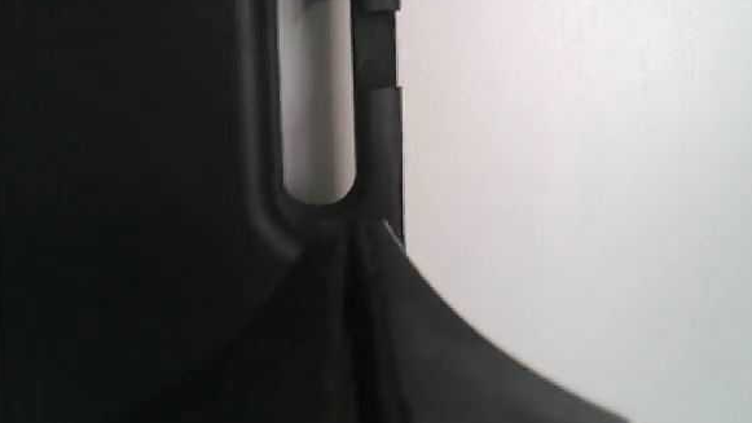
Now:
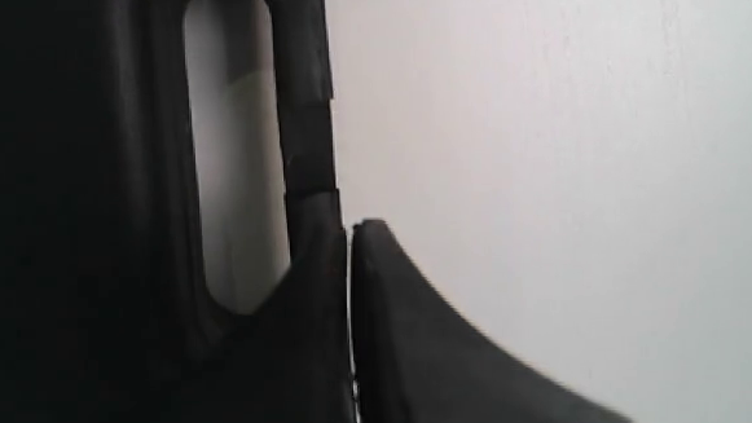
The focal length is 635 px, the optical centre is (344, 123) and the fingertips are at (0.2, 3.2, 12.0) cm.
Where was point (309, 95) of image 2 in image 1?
[382, 2]
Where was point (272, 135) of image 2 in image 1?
[343, 53]
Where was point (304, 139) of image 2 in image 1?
[374, 44]
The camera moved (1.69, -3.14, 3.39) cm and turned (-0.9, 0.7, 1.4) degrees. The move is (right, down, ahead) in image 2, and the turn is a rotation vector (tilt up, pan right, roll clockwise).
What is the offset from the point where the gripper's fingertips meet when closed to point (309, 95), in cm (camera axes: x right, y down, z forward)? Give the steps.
Same point in image 1: (382, 2)
Lens distortion: small
With the camera's turn undone = (382, 2) rotated by (0.9, -0.7, -1.4) degrees = (371, -9)
Disparity in y = -9 - 95 = -104 px
Pixels from centre = -9 - 123 = -132 px
Depth = (focal length * move down - pixels from centre * move ahead) / disparity = (635 * (-3.14) - (-132) * 3.39) / (-104) = (-1993.9 - (-447.48)) / (-104) = -1546.42 / (-104) = 14.9 cm
Right of the camera = (x - centre x) * depth / focal length = (309 - 344) * 14.9 / 635 = -0.8 cm
Down from the camera = (y - centre y) * depth / focal length = (95 - 123) * 14.9 / 635 = -0.7 cm
From the fingertips = (right, down, depth) - fingertips = (-0.8, -0.7, 14.9) - (0.2, 3.2, 12.0) = (-1.0, -3.9, 2.9) cm
Would the fingertips close on that exact spot? no
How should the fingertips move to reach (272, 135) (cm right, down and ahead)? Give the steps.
Same point in image 1: (343, 53)
Lens distortion: small
With the camera's turn undone = (343, 53) rotated by (0.9, -0.7, -1.4) degrees = (333, 43)
Disparity in y = 43 - 135 = -92 px
Pixels from centre = 43 - 123 = -80 px
Depth = (focal length * move down - pixels from centre * move ahead) / disparity = (635 * (-3.14) - (-80) * 3.39) / (-92) = (-1993.9 - (-271.2)) / (-92) = -1722.7 / (-92) = 18.7 cm
Right of the camera = (x - centre x) * depth / focal length = (272 - 344) * 18.7 / 635 = -2.1 cm
Down from the camera = (y - centre y) * depth / focal length = (135 - 123) * 18.7 / 635 = 0.4 cm
From the fingertips = (right, down, depth) - fingertips = (-2.1, 0.4, 18.7) - (0.2, 3.2, 12.0) = (-2.3, -2.8, 6.7) cm
Would the fingertips close on that exact spot? no
